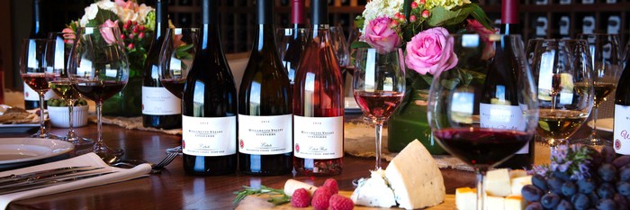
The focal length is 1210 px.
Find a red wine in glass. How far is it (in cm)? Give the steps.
Pixel: (481, 143)
Opposite edges: (437, 141), (524, 145)
Size in the image = sqrt((524 - 437)**2 + (145 - 141)**2) = 87 px
Physical size ~ 10.4 cm
Depth = focal length * physical size / size in the image = 1210 * 10.4 / 87 = 144.6 cm
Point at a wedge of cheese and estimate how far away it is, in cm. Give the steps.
Pixel: (373, 191)
Opposite edges: (352, 192), (392, 191)
Size in the image = sqrt((392 - 352)**2 + (192 - 191)**2) = 40 px
Physical size ~ 5.4 cm
Depth = focal length * physical size / size in the image = 1210 * 5.4 / 40 = 163.3 cm
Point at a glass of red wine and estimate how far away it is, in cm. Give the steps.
Pixel: (98, 74)
Opposite edges: (96, 27), (107, 162)
Size in the image = sqrt((107 - 96)**2 + (162 - 27)**2) = 135 px
Physical size ~ 23.1 cm
Depth = focal length * physical size / size in the image = 1210 * 23.1 / 135 = 207.0 cm
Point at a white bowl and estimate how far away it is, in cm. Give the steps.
Pixel: (63, 116)
Opposite edges: (49, 116), (86, 116)
Size in the image = 86 - 49 = 37 px
Physical size ~ 7.7 cm
Depth = focal length * physical size / size in the image = 1210 * 7.7 / 37 = 251.8 cm
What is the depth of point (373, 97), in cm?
177.4
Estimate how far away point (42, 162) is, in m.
1.889
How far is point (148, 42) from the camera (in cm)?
254.6
